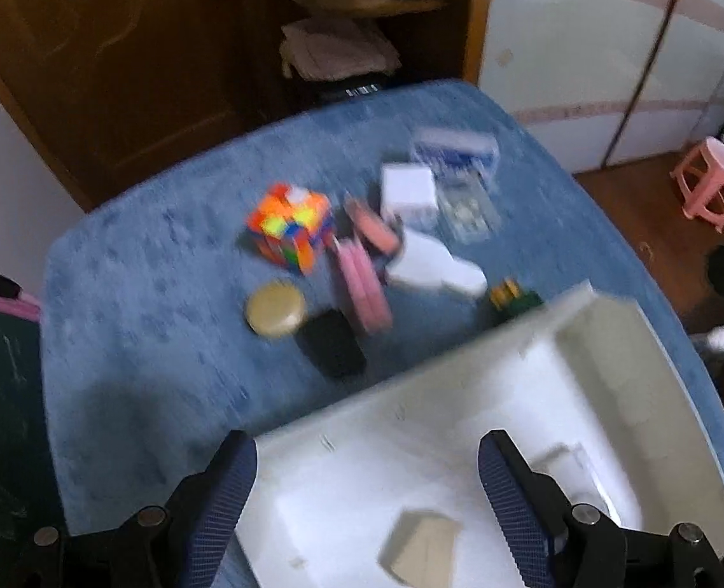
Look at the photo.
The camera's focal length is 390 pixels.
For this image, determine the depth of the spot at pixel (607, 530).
The estimated depth of the spot at pixel (607, 530) from the camera is 5.9 centimetres.

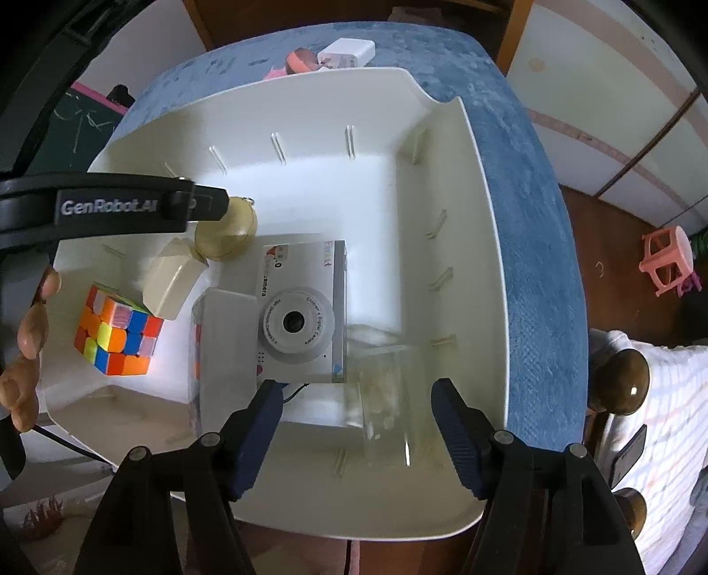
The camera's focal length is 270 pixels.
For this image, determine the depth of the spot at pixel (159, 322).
The estimated depth of the spot at pixel (159, 322) from the camera is 17.7 centimetres.

